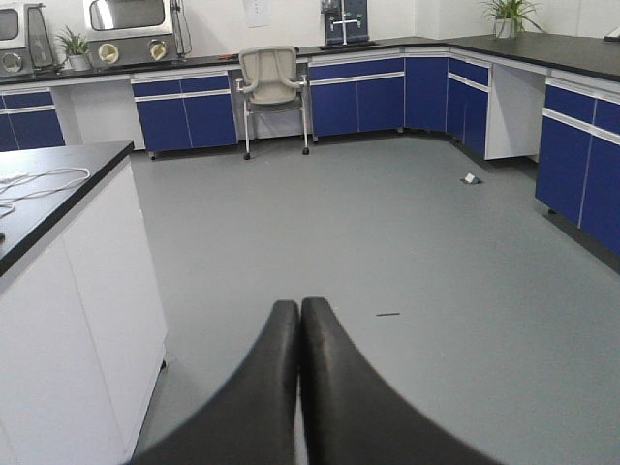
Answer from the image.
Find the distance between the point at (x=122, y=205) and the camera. Roughly 1.36 metres.
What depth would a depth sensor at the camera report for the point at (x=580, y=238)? Around 2.22 metres.
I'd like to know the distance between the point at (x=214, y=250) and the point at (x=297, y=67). It's about 2.08 metres.
